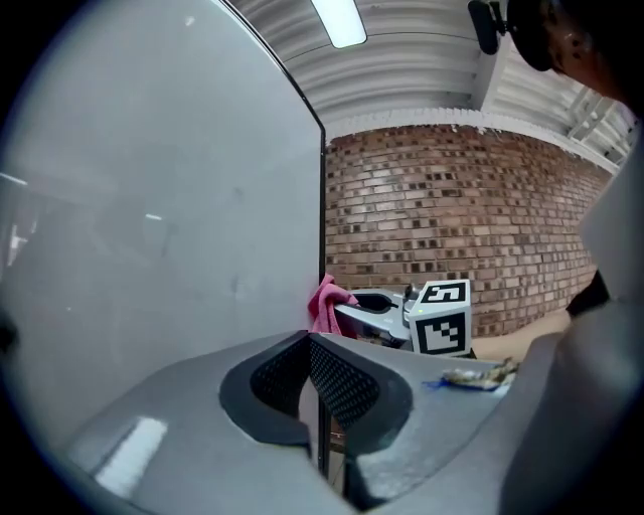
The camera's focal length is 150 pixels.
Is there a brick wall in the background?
Yes, there is.
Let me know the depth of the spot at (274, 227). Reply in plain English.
About 0.165 metres from the camera.
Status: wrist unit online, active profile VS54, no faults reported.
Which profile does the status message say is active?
VS54
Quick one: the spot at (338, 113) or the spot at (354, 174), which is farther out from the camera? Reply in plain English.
My answer is the spot at (338, 113).
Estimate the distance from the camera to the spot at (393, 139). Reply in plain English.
Looks like 0.869 metres.
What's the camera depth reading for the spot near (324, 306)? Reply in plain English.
0.210 metres or so.
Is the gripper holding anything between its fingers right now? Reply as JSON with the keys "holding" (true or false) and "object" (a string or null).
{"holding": false, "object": null}
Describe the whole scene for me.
A wide-angle camera looks past a gripper with dark, perforated fingers toward a brick wall under a white corrugated ceiling with a bright light. A large, glossy pale panel fills the left side, and near the middle there is a pink cloth beside another grey device carrying a white cube with black-and-white square markers. Part of a person can be seen at the right edge.
